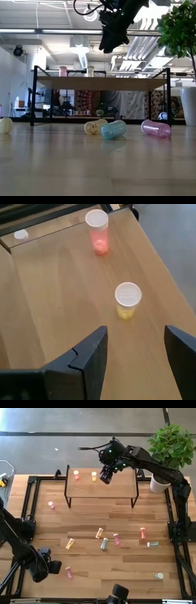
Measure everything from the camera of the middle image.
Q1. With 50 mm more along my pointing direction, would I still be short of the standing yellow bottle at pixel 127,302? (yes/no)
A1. Yes.

